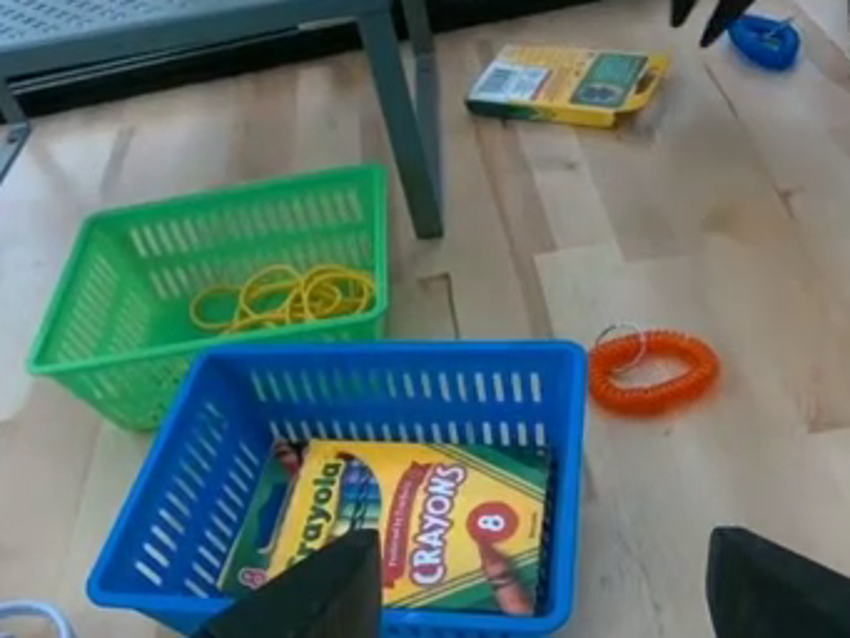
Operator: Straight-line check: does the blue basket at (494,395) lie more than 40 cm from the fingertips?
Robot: no
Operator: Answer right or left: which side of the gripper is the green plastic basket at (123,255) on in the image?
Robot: left
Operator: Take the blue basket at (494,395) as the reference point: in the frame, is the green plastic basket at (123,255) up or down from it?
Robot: up
